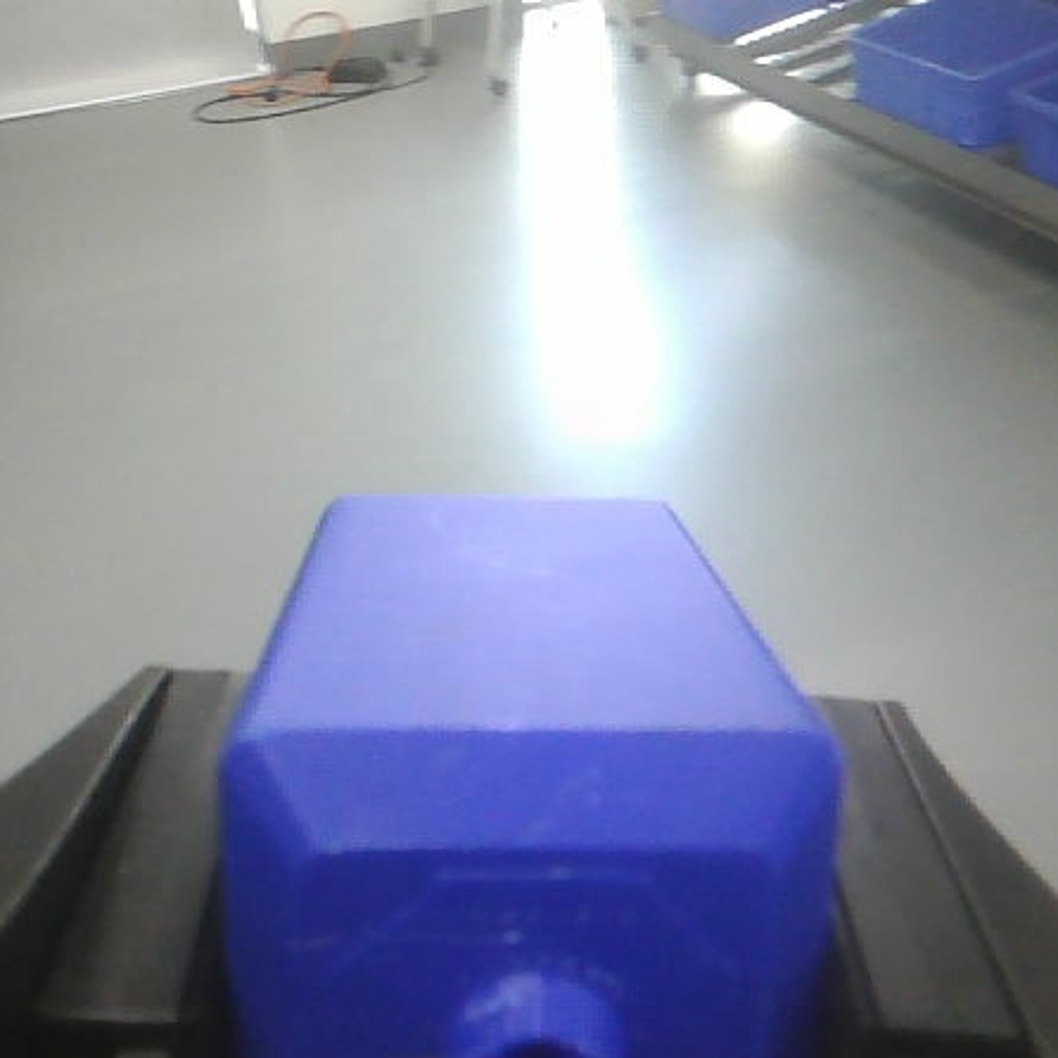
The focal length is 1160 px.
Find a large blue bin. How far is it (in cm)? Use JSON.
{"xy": [530, 784], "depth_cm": 8.4}
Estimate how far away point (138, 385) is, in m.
2.21
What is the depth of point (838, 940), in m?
0.09
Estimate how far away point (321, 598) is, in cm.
10.5
